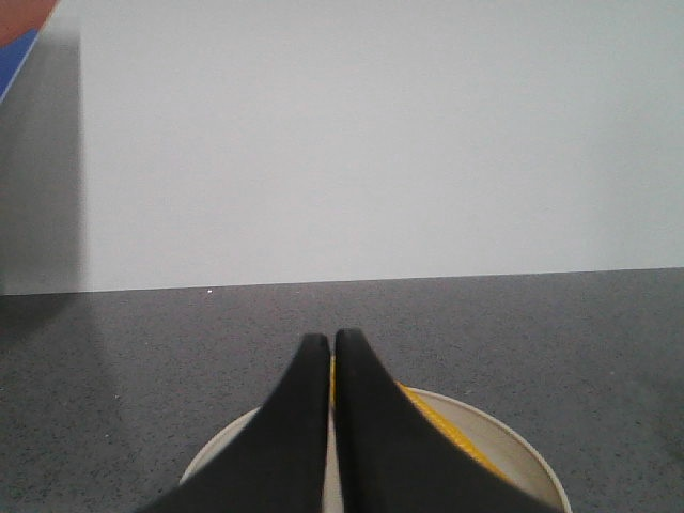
Which is further into the scene, point (x=668, y=136) or point (x=507, y=331)? Answer in a sentence. -> It's point (x=668, y=136).
Point (x=43, y=254) is how far from the camera? Tell me briefly. -> Looks like 648 millimeters.
What's the camera depth reading for point (x=270, y=22)? Tell me briefly. -> Maybe 586 millimeters.
How far does the camera sit from point (x=58, y=159)? Tell me briefly. -> Maybe 619 millimeters.
Depth reading at point (x=521, y=27)? Answer in a sentence. -> I'd say 587 millimeters.
What distance separates point (x=59, y=466) from the camera? Tell me briefly. -> Maybe 349 millimeters.
